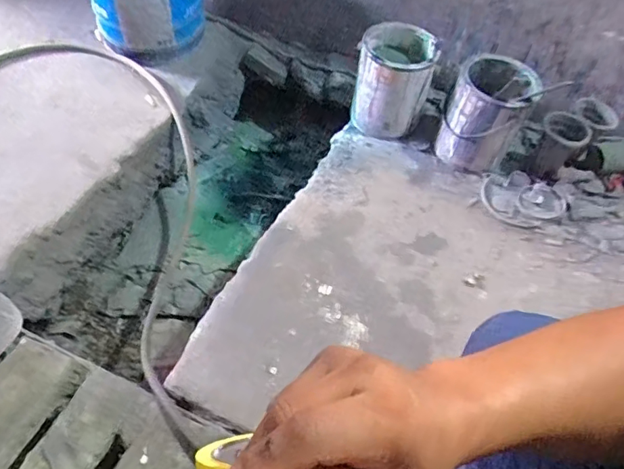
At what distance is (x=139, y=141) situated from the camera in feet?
3.77

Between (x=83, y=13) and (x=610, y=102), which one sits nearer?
(x=610, y=102)

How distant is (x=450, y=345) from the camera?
900 millimetres

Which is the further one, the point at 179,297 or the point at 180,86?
the point at 180,86

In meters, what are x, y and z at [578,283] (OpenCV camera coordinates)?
(0.537, 0.099, 1.014)

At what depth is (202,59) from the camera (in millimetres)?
1363

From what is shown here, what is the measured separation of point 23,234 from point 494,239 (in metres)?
0.93

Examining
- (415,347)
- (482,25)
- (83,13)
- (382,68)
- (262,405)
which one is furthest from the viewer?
(83,13)

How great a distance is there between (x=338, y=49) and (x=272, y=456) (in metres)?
1.29

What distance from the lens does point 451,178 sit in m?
1.14

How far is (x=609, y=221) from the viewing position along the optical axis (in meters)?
1.10

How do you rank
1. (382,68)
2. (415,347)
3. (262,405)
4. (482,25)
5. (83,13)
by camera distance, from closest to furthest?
(262,405) → (415,347) → (382,68) → (482,25) → (83,13)

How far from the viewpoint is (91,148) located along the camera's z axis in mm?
1105

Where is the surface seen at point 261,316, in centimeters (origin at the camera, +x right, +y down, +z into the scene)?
(-8.9, 14.4, 89.1)

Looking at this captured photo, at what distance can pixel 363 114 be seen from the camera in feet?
3.92

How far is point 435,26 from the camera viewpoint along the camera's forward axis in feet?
4.22

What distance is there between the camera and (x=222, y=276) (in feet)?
4.01

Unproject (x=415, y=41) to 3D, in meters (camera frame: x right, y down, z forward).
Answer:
(0.233, -0.432, 1.132)

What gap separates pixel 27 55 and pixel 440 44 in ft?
3.43

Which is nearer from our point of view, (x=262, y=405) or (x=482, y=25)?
(x=262, y=405)

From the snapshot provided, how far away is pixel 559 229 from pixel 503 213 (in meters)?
0.12

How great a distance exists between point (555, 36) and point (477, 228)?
1.653ft

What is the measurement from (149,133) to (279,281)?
50.3cm
